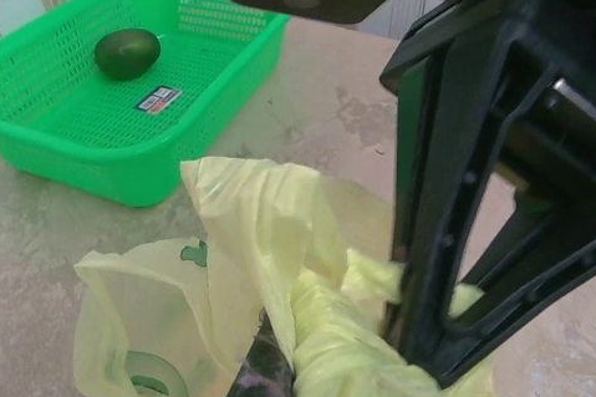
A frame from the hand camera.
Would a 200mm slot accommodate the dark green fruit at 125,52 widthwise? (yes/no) Yes
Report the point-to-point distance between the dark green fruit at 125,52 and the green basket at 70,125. Looks like 108mm.
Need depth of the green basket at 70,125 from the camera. Looks like 552mm.
